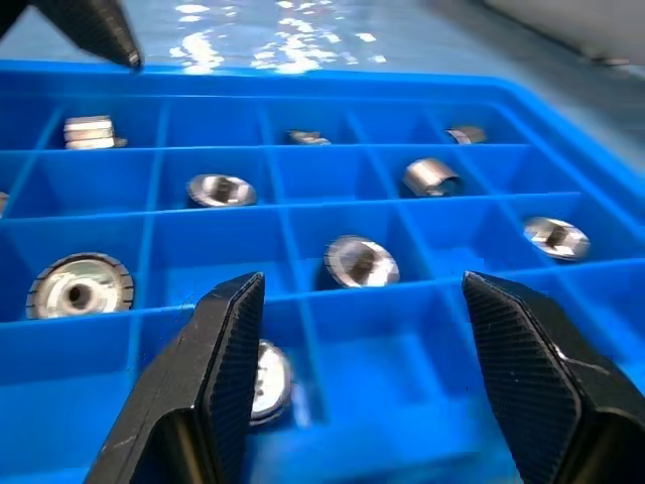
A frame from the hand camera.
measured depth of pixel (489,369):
9cm.
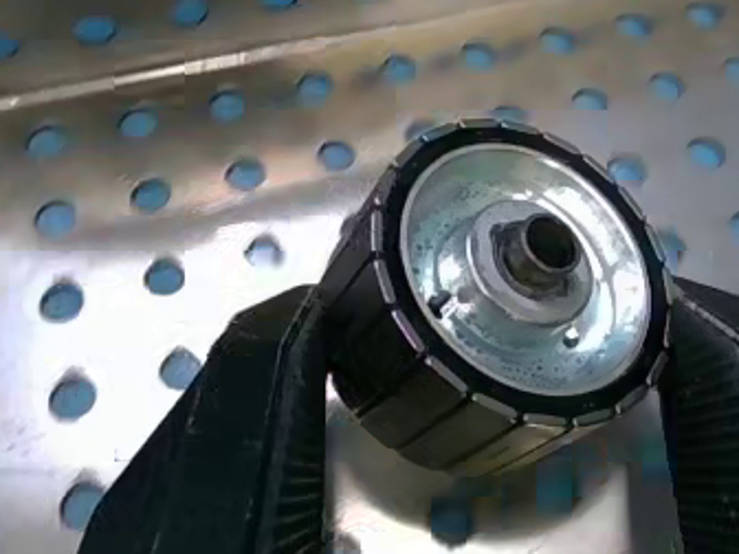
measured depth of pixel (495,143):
10cm.
